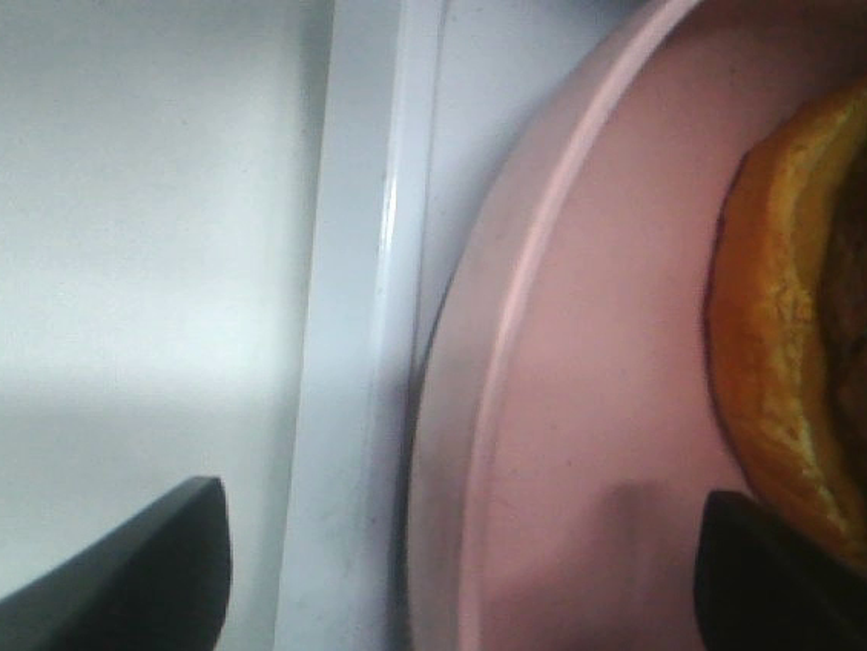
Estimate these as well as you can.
What two moves in the plane perpendicular to the gripper's axis would put the TCP in line with the burger? (in inches) Answer in JSON. Count right and up as positive. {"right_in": 2.7, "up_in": 1.0}
What is the round pink plate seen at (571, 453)'s position relative to the fingertips, in the tool frame? (in inches) Answer in JSON. Count right and up and forward as positive. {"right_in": 0.8, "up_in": 0.0, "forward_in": 1.0}
How much further along its pointing direction must the tool tip go to reach the level of the burger? (in inches) Answer in JSON. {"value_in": 1.3}
